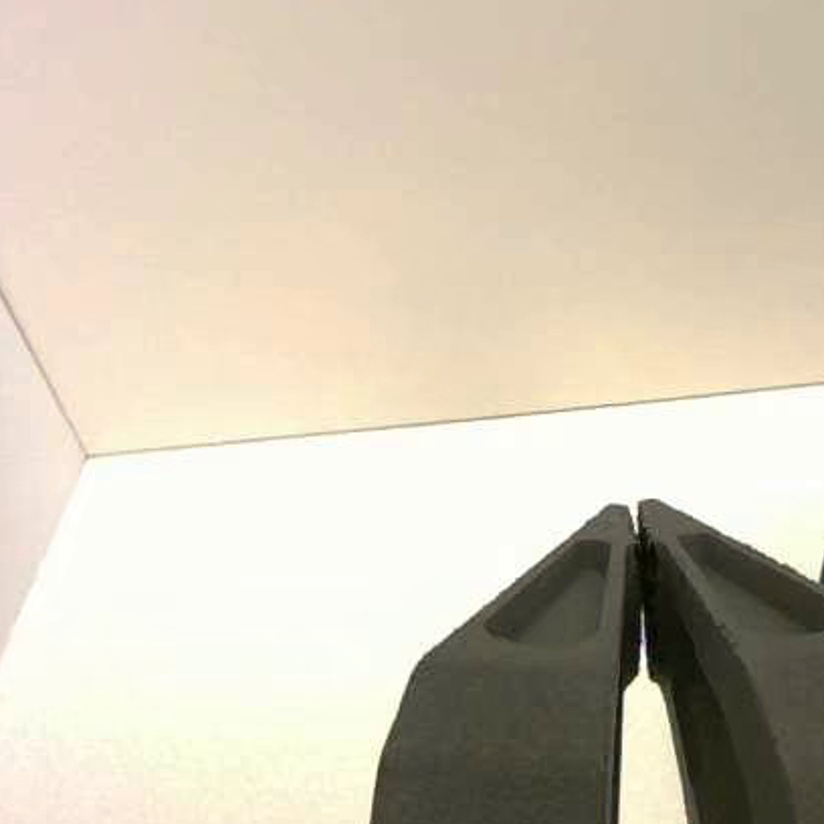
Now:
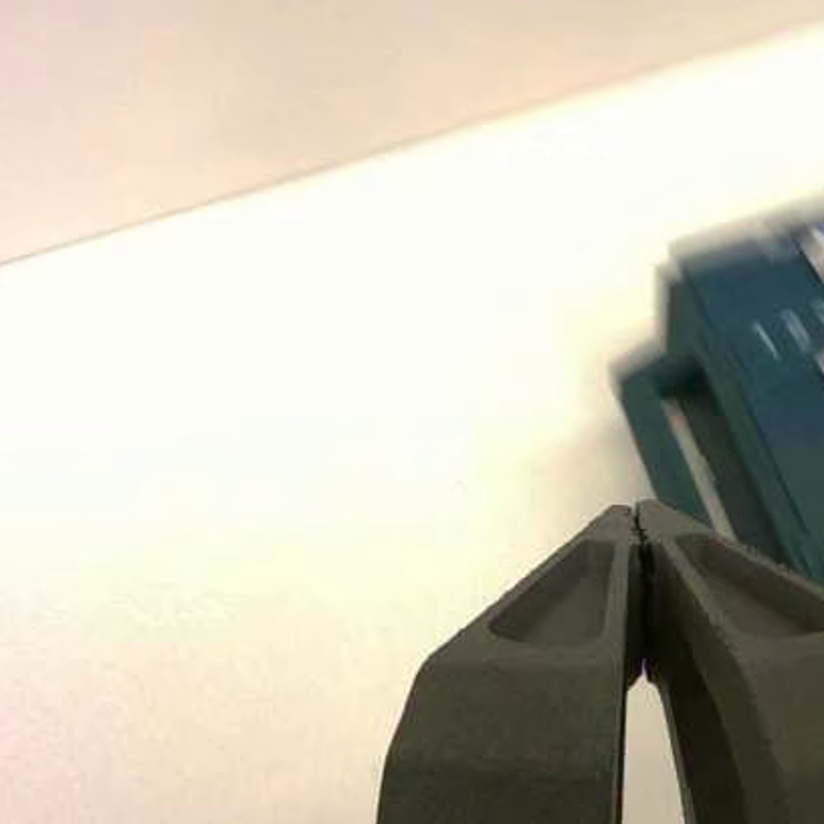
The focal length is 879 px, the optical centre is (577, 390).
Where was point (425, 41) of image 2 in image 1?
[635, 320]
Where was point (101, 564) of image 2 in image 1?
[250, 721]
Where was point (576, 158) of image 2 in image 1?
[749, 440]
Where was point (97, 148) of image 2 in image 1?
[347, 361]
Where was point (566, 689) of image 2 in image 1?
on the gripper
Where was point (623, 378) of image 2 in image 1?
hidden
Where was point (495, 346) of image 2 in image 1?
hidden
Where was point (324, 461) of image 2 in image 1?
hidden
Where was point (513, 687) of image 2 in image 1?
on the gripper
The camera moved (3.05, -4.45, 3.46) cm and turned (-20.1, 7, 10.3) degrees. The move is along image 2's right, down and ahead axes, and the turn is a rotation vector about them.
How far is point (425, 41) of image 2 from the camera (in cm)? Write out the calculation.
Same point in image 1: (635, 320)
Lens distortion: small
With the camera's turn undone = (635, 320) rotated by (20.1, -7, -10.3) degrees = (483, -12)
Shift in x = 483 − 425 = 58 px
Pixels from centre = 483 − 577 = -94 px
Depth = (focal length × move right − pixels from centre × move ahead) ÷ shift = (879 × 3.05 − (-94) × 3.46) ÷ 58 = (2680.95 − (-325.24)) ÷ 58 = 3006.19 ÷ 58 = 51.8 cm
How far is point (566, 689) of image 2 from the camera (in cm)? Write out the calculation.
Same point in image 1: it moves with the camera, so can't triangulate
Depth ≈ 7.9 cm
